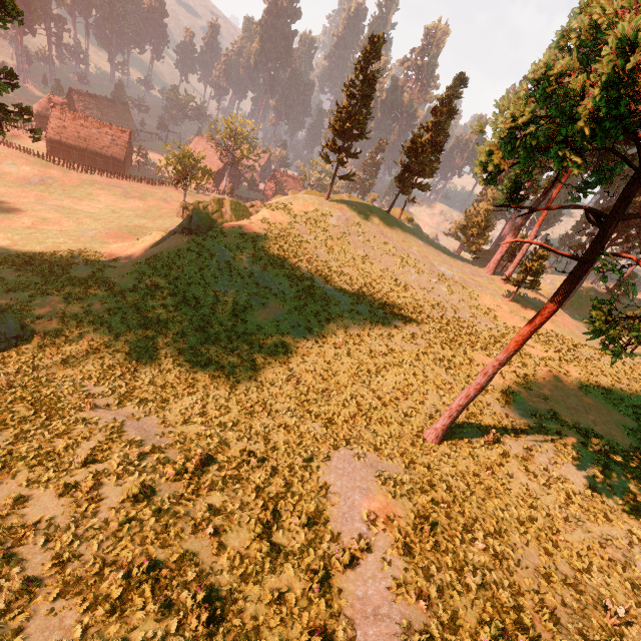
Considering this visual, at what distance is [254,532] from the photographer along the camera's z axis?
1012cm

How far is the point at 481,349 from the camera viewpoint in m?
24.2

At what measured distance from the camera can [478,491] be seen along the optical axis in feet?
44.9

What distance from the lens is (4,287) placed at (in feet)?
76.9

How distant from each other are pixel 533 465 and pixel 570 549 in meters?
3.88

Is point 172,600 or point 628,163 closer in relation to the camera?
point 172,600

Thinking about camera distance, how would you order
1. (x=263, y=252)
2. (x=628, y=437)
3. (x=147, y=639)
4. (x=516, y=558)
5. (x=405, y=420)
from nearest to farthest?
(x=147, y=639)
(x=516, y=558)
(x=405, y=420)
(x=628, y=437)
(x=263, y=252)

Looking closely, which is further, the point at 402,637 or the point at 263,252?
the point at 263,252

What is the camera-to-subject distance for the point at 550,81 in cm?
749

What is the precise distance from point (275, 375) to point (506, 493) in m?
12.6

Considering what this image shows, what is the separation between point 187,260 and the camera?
88.2ft

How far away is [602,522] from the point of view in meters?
12.8

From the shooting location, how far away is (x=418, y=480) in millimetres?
13391

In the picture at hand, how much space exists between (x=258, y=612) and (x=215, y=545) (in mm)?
2145

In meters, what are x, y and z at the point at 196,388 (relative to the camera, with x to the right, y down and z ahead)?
(-6.72, 3.67, 17.42)

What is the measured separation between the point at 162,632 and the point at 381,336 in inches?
708

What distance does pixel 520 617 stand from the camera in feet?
29.1

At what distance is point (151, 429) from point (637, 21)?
59.7 feet

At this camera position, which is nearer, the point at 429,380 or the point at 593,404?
the point at 429,380

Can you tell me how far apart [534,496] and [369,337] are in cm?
1202

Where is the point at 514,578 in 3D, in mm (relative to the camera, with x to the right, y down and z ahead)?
(6174, 8217, 10211)

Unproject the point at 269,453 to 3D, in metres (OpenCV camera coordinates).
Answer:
(-2.21, 5.79, 13.98)

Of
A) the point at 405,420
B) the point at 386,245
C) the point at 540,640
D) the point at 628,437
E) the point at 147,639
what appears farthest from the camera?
the point at 386,245
